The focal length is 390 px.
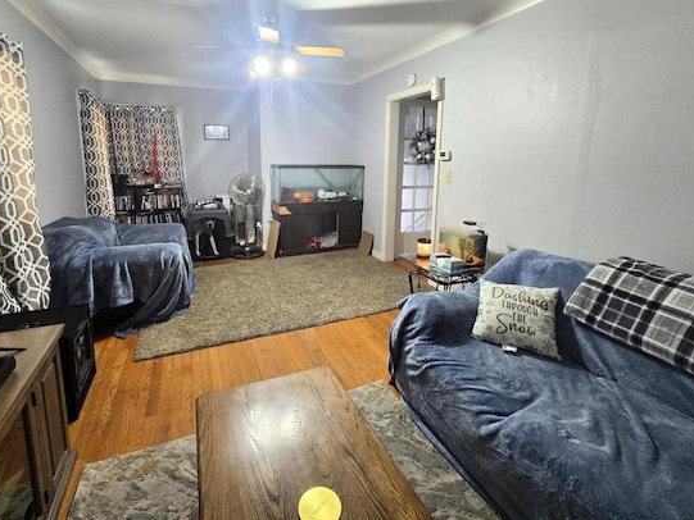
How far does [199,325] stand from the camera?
2903mm

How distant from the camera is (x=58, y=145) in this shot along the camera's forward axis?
130 inches

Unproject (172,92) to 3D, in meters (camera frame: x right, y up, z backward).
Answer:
(-2.44, 2.34, -5.32)

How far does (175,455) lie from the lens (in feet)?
5.45

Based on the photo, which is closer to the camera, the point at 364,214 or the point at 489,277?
the point at 489,277

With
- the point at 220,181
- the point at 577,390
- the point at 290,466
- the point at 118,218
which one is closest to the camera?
the point at 290,466

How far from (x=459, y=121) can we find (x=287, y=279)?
2.21 meters

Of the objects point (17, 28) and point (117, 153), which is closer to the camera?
point (17, 28)

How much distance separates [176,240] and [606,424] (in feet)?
11.4

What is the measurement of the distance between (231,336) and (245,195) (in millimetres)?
2538

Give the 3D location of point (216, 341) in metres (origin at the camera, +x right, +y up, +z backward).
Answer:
(-0.92, -0.57, -2.68)

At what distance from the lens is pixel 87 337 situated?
2.12 m

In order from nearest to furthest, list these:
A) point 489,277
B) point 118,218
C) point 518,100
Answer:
point 489,277 < point 518,100 < point 118,218

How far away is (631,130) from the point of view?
6.83ft

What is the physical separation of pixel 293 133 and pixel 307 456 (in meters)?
4.67

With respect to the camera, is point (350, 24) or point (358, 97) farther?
point (358, 97)

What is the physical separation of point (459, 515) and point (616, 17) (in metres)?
2.53

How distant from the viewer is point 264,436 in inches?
48.8

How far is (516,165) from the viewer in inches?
111

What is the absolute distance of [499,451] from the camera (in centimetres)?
132

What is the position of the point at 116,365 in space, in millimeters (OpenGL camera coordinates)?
(-1440, -660, -2357)

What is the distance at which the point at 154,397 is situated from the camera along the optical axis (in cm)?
207

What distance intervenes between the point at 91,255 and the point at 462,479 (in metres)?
2.65
